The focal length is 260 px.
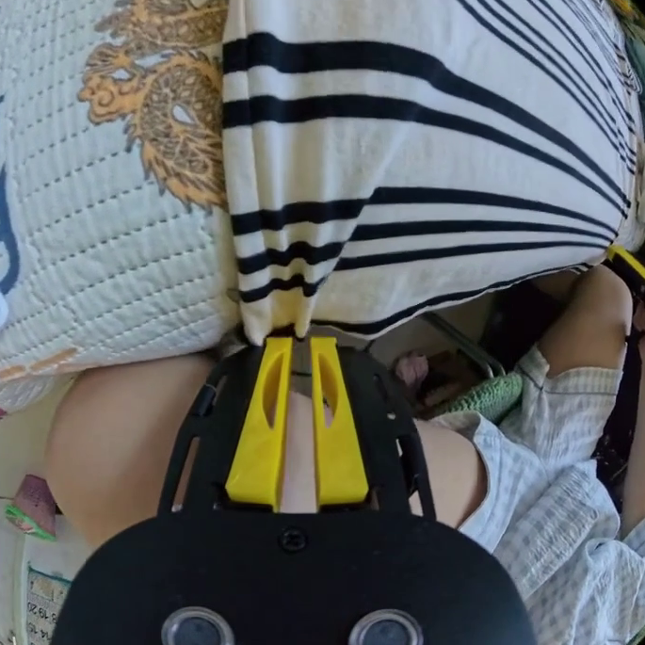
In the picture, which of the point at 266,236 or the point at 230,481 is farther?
the point at 266,236

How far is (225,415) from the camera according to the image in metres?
0.077

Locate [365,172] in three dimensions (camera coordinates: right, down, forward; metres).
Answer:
(0.016, -0.054, 0.088)

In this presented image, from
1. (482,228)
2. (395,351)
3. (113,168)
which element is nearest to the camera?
(113,168)

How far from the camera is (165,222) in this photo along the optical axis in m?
0.073

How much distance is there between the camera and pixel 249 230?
82 millimetres

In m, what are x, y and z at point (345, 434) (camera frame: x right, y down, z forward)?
(0.007, 0.034, 0.075)

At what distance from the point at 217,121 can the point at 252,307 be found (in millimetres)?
68

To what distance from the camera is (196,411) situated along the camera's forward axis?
78 millimetres

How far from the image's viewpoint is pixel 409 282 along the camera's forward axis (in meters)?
0.143

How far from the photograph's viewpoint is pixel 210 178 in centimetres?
7.2

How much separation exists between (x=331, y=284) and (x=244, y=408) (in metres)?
0.068

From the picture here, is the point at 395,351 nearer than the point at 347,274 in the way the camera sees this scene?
No

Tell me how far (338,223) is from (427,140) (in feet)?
0.183

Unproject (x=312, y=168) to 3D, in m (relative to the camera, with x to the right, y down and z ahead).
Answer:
(-0.003, -0.051, 0.080)

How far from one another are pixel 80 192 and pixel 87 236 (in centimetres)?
1.5

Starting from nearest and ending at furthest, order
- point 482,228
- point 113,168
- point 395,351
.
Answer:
point 113,168 → point 482,228 → point 395,351

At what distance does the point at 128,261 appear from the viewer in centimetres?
7.3

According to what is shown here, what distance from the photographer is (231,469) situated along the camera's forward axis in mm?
63

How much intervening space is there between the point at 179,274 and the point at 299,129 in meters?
0.064

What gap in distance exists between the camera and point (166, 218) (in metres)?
0.072

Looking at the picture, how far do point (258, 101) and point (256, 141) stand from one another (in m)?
0.013
